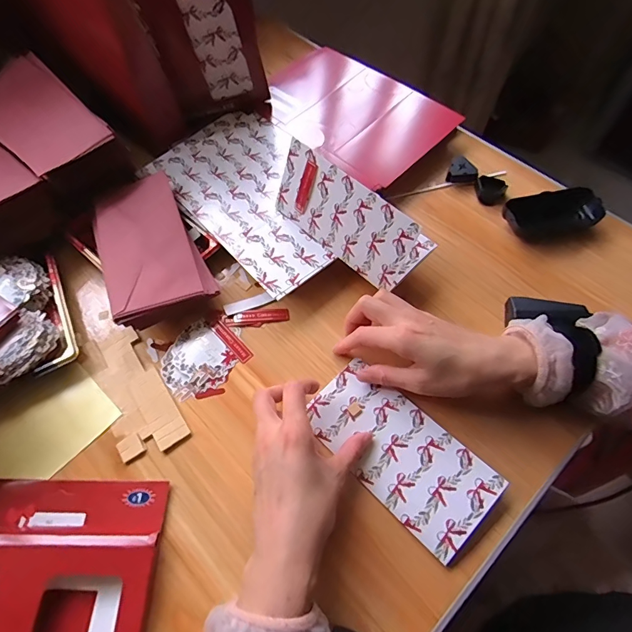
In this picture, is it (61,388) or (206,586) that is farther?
(61,388)

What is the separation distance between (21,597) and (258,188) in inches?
17.63

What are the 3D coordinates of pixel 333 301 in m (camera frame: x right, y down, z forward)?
(0.020, -0.016, 0.457)

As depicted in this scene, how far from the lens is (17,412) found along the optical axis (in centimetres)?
39.9

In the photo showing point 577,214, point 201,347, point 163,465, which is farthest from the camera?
point 577,214

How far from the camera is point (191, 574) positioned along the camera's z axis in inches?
13.22

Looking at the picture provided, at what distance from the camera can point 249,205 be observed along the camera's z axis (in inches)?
19.51

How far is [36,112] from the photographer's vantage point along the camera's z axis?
0.488 m

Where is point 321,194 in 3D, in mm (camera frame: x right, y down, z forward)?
(6, -128, 438)

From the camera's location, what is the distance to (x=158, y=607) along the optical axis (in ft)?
1.064

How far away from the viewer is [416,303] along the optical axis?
0.457 metres

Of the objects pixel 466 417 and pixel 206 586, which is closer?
pixel 206 586

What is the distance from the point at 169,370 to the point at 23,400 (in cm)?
13.9

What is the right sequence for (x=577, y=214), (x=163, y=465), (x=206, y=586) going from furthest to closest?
(x=577, y=214)
(x=163, y=465)
(x=206, y=586)

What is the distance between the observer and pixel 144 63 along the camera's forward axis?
0.477m

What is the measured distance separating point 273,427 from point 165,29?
0.480 m

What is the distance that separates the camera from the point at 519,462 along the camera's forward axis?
37.3 cm

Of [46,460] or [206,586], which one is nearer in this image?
[206,586]

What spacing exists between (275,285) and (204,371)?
114 mm

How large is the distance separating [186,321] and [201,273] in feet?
0.180

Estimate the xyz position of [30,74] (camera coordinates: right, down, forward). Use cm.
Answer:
(-34.5, -29.2, 50.2)

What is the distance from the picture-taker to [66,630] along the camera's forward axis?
31.7cm

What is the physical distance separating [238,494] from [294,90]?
59.0 centimetres
